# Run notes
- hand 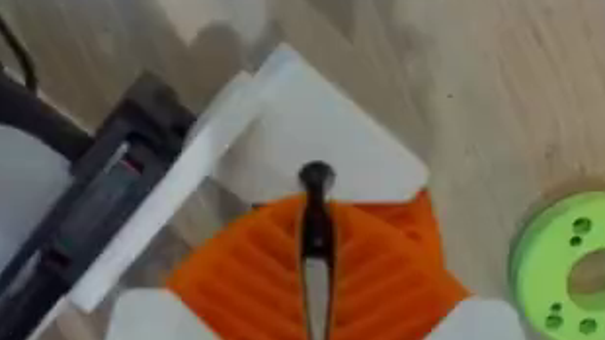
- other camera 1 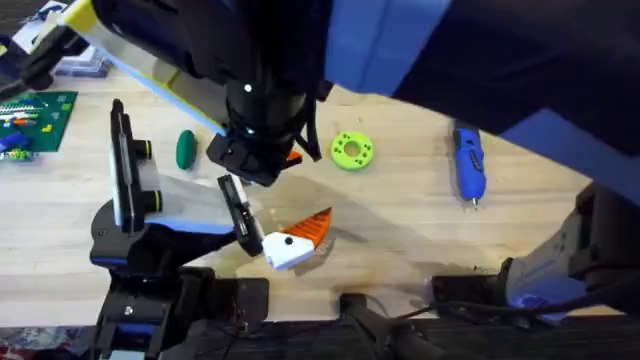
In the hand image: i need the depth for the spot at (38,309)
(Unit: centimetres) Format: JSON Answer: {"value_cm": 18.9}
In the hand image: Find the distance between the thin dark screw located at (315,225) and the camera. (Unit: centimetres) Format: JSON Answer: {"value_cm": 17.9}
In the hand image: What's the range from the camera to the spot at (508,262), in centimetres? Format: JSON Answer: {"value_cm": 38.7}
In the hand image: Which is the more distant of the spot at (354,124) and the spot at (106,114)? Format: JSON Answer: {"value": "spot at (106,114)"}
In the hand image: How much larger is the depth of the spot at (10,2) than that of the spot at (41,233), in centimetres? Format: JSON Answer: {"value_cm": 16.7}
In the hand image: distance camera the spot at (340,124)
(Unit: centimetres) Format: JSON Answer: {"value_cm": 19.0}
